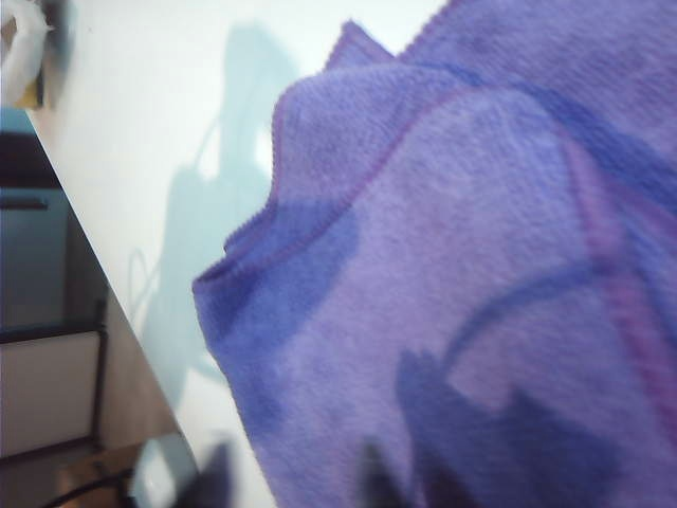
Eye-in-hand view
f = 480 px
Looking down the gripper's axis, how far ahead of the tips is the cloth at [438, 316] (meters)? No need to be exact. Answer in a sentence. -> For the fingertips to be even with the cloth, the arm must advance 0.04 metres.
On which side, left or right, of the fingers is the cloth? Answer in a sentence. -> To reach the cloth, the hand has to go right.
